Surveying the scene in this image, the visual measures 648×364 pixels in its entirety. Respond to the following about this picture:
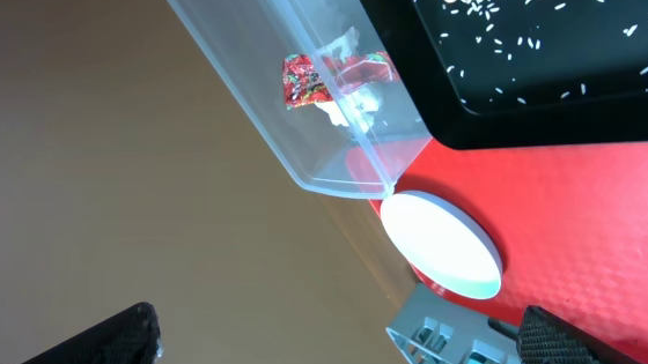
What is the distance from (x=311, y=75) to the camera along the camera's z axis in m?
0.38

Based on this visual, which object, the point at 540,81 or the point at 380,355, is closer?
the point at 540,81

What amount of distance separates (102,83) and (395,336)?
0.61 meters

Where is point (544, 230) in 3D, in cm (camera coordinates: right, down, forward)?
(21.4, 4.7, 35.4)

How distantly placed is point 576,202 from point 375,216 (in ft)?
1.11

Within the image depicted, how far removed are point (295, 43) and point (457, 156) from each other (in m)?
0.23

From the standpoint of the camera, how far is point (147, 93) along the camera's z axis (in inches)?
23.44

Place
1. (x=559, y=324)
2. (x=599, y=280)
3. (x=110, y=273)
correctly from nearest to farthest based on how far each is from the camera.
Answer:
1. (x=559, y=324)
2. (x=599, y=280)
3. (x=110, y=273)

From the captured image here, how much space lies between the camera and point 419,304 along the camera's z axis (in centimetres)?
62.0

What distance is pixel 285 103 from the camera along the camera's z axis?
17.55 inches

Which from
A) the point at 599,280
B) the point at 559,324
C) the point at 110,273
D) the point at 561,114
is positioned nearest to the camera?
the point at 559,324

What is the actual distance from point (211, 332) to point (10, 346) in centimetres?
26.8

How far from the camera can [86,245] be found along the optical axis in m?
0.56

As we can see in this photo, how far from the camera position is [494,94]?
0.977 ft

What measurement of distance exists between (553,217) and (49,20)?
0.68m

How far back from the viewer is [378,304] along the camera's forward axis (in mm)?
832

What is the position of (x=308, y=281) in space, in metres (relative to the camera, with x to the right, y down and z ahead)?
(-0.030, 0.197, 0.744)

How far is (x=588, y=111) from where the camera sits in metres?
0.24

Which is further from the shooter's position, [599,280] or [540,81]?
[599,280]

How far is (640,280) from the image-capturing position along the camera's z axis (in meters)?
0.31

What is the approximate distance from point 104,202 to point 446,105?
510mm

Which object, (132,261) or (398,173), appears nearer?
(398,173)

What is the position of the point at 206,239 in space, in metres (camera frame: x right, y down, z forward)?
(-0.199, 0.099, 0.646)
